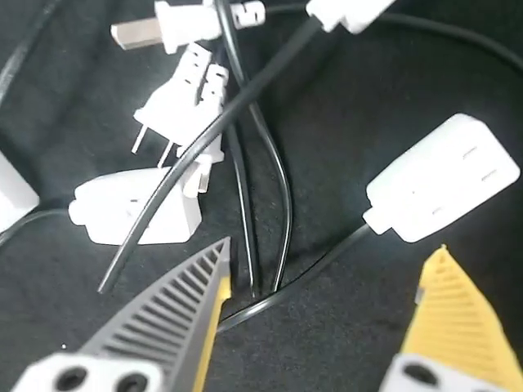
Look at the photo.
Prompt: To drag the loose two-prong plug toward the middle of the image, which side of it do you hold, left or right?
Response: right

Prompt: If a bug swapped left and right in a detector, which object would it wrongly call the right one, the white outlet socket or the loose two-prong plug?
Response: the loose two-prong plug

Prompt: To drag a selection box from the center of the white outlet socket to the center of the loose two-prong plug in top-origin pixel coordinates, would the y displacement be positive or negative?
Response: negative

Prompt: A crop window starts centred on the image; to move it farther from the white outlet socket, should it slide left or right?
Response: left

